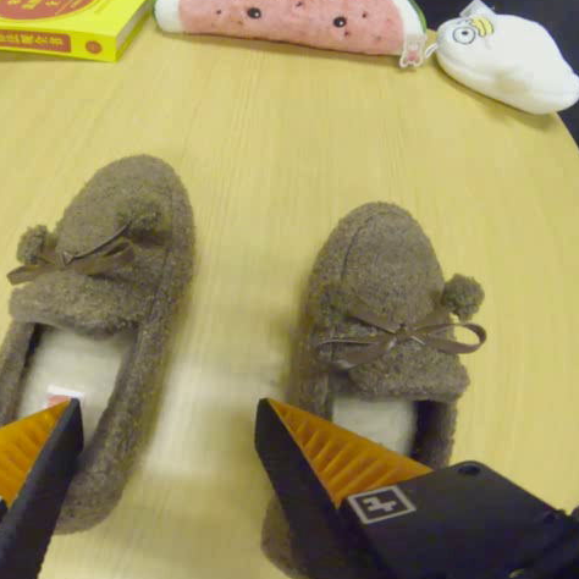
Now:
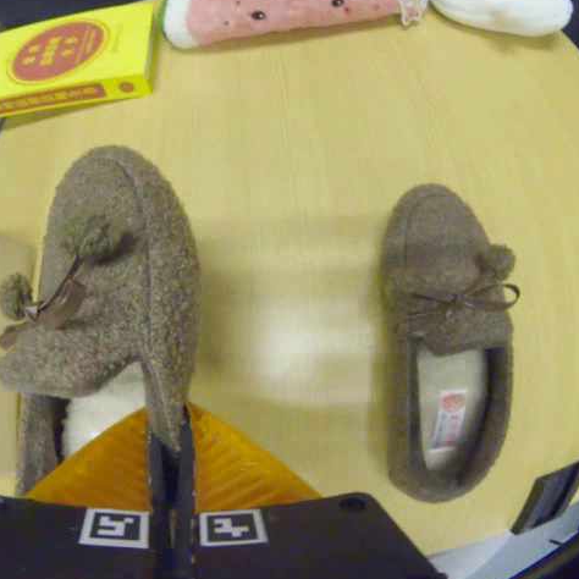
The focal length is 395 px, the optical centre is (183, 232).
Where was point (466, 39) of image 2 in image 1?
[459, 97]
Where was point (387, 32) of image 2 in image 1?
[380, 70]
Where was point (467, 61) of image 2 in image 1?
[454, 115]
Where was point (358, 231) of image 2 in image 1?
[289, 243]
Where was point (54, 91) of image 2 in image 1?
[22, 32]
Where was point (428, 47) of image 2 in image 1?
[418, 93]
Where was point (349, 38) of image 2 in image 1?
[338, 64]
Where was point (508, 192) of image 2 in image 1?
[471, 243]
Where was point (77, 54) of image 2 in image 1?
[61, 6]
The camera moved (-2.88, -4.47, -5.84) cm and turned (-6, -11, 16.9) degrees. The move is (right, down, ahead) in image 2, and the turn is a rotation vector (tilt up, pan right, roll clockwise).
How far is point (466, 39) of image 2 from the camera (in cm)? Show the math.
In image 1: (459, 97)
Lens distortion: too large to triangulate
Estimated depth ≈ 33.1 cm
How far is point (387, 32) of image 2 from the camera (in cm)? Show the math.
In image 1: (380, 70)
Lens distortion: too large to triangulate
Estimated depth ≈ 36.9 cm
